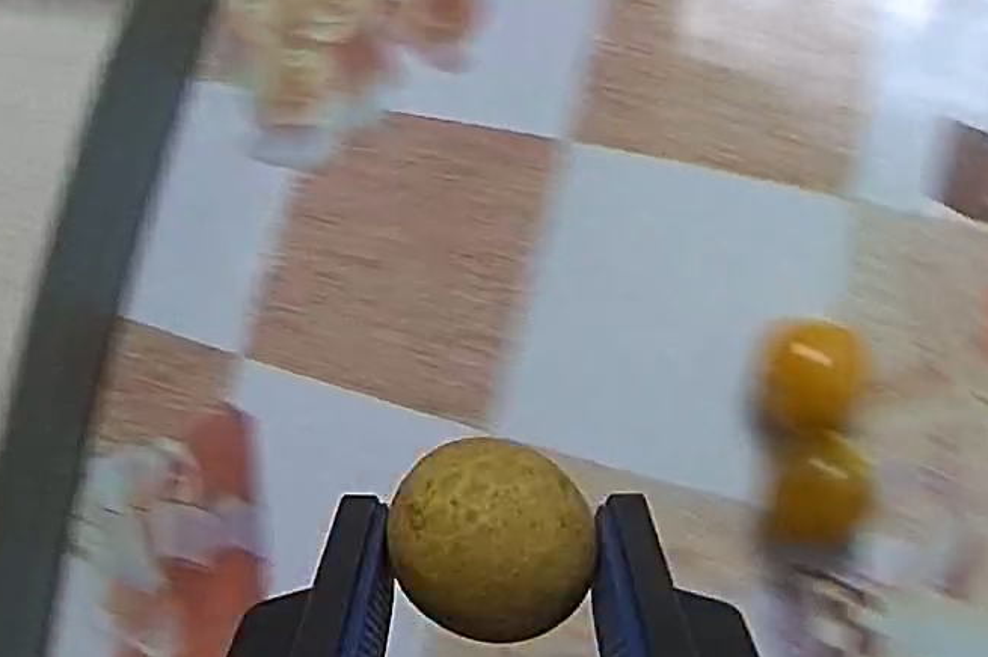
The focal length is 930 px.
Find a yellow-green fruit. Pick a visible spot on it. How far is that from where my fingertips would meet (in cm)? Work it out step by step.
Where the fingertips would meet: pixel (495, 549), depth ≈ 12.9 cm
Yellow-green fruit: pixel (489, 540), depth ≈ 10.9 cm
Forward = object depth − fingertip depth = 10.9 − 12.9 = -2.0 cm
Right of the fingertips ≈ -0.1 cm
Down from the fingertips ≈ -0.7 cm
Distance = √(forward² + right² + down²) = √((-2.0)² + (-0.1)² + (-0.7)²) = 2.1 cm
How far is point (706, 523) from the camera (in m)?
0.180
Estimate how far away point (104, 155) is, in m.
0.209
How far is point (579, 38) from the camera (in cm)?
20.7
